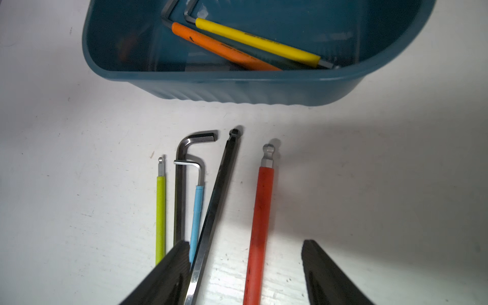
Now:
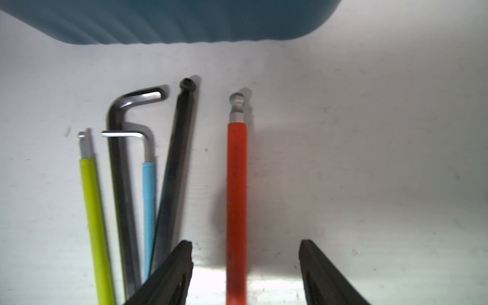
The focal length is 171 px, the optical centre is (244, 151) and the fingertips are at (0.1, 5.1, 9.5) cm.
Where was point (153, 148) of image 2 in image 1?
[204, 175]
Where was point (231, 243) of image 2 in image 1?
[252, 260]
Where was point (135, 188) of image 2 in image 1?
[188, 202]
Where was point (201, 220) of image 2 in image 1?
[232, 237]
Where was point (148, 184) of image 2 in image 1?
[198, 202]
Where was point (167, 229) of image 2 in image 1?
[207, 239]
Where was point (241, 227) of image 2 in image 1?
[261, 249]
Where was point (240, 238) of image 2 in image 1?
[259, 258]
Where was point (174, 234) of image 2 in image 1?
[212, 244]
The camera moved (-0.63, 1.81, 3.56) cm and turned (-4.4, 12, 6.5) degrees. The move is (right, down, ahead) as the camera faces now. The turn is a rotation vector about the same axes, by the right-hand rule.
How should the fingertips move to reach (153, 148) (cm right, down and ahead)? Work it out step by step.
Match in image 1: (204, 175)
Lens distortion: small, but non-square pixels can throw off triangulation
Estimated depth ~ 12.3 cm
Right of the camera = (x - centre x) * depth / focal length = (153 - 244) * 12.3 / 171 = -6.5 cm
Down from the camera = (y - centre y) * depth / focal length = (148 - 151) * 12.3 / 171 = -0.2 cm
From the fingertips = (right, down, depth) - fingertips = (-6.5, -0.2, 12.3) - (0.1, 5.1, 9.5) = (-6.6, -5.3, 2.8) cm
Between the fingers? no
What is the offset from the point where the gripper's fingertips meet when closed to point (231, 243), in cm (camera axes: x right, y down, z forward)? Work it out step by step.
Match in image 1: (252, 260)
Lens distortion: small
With the camera's turn undone = (252, 260) rotated by (4.4, -12, -6.5) degrees = (228, 243)
Shift in x = 228 - 231 = -3 px, too small to triangulate
Estimated depth ~ 10.8 cm
Right of the camera ~ -0.8 cm
Down from the camera ~ 5.4 cm
From the fingertips = (right, down, depth) - fingertips = (-0.8, 5.4, 10.8) - (0.1, 5.1, 9.5) = (-0.9, 0.3, 1.3) cm
Between the fingers? maybe
